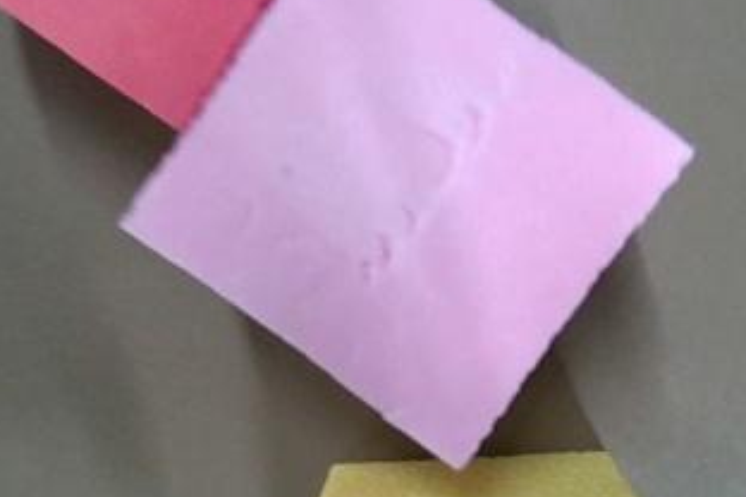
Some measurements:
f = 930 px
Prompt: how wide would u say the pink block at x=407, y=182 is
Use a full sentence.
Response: Width-wise, the pink block at x=407, y=182 comes in at 6.1 centimeters.

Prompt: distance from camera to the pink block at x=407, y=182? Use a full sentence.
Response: The pink block at x=407, y=182 sits 13.7 centimeters from the camera.

